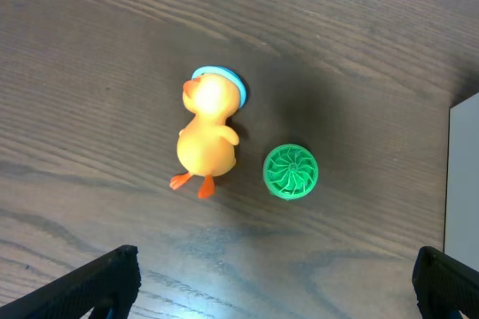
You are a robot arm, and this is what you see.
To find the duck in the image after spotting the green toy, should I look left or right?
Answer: left
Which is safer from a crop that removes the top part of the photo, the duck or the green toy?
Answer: the green toy
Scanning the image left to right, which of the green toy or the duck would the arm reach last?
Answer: the green toy
